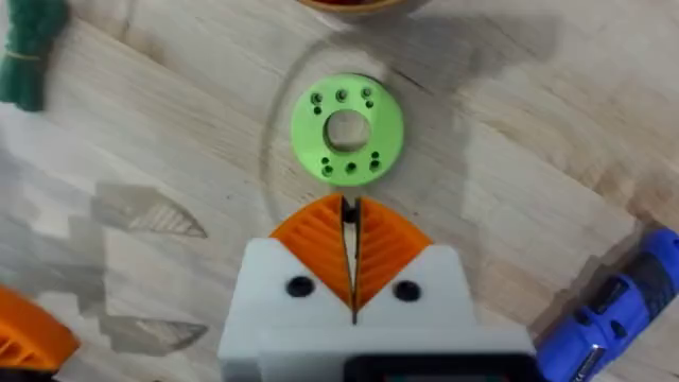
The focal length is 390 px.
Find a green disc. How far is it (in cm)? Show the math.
Pixel: (345, 91)
Edge pixels: (292, 129), (403, 129)
Size in the image = 403 - 292 = 111 px
Actual size ~ 8.6 cm
Distance = focal length * actual size / size in the image = 390 * 8.6 / 111 = 30.2 cm
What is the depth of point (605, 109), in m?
0.306
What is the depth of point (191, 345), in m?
0.391
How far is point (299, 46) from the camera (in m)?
0.301
